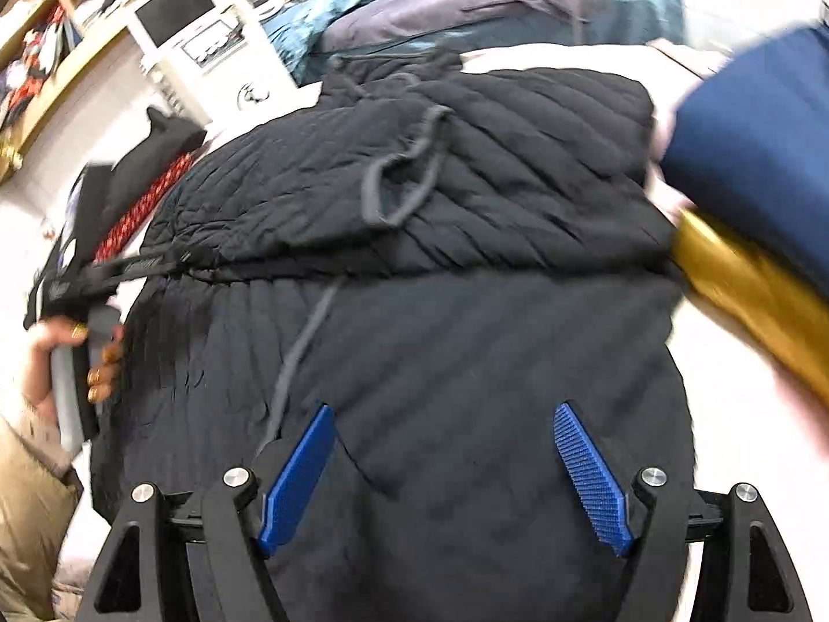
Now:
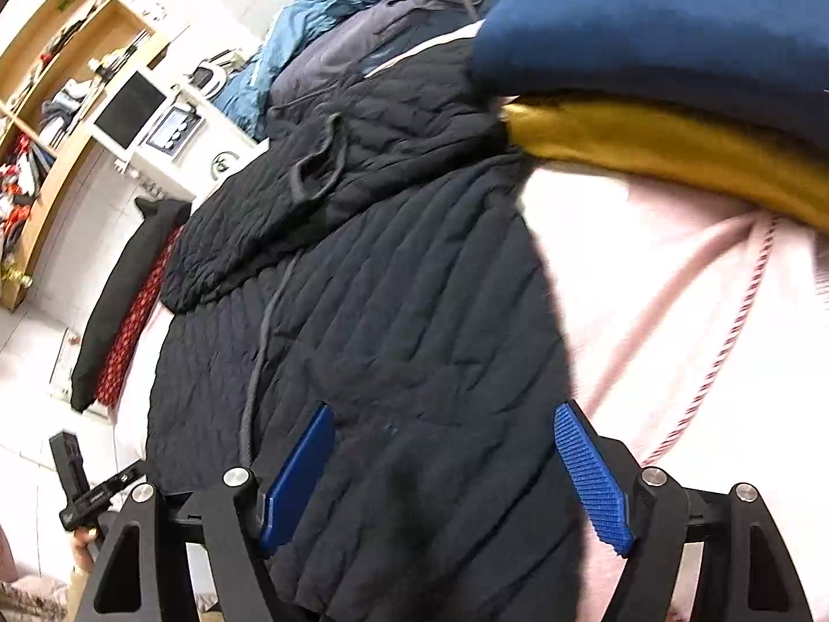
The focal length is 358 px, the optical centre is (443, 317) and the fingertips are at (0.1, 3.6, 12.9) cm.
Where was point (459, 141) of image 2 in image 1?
[637, 245]
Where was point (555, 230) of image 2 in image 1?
[704, 391]
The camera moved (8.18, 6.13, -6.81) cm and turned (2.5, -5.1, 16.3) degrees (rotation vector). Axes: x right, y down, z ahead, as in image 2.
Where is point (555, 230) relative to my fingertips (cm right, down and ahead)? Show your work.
In image 1: (704, 391)
Lens distortion: too large to triangulate
Depth by eye ≈ 20.8 cm
Right of the camera ≈ 6.9 cm
Down from the camera ≈ -5.4 cm
Offset = (right, down, depth) − fingertips = (6.9, -5.4, 20.8) − (0.1, 3.6, 12.9) = (6.8, -9.0, 7.9) cm
Would the fingertips close on that exact spot? no
